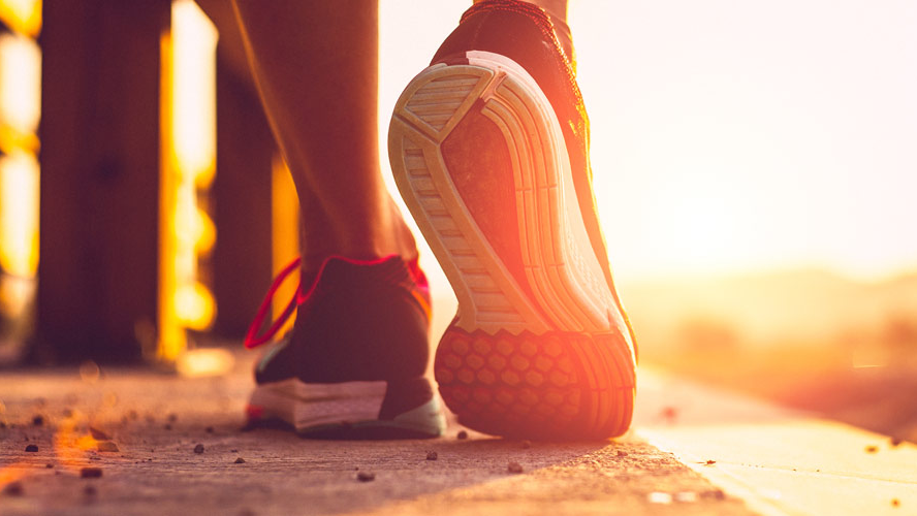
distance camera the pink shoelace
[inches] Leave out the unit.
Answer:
27.9
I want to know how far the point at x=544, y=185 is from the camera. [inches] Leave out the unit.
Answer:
23.7
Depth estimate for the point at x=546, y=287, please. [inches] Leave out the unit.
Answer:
23.5
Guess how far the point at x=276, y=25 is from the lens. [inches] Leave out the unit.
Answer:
25.1
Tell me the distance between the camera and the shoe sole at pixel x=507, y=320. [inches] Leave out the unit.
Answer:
23.7
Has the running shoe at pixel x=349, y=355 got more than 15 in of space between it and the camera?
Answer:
yes
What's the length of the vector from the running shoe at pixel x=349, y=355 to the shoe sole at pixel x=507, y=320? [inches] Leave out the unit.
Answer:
4.4
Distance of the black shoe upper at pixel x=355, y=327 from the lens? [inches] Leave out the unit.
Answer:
26.1
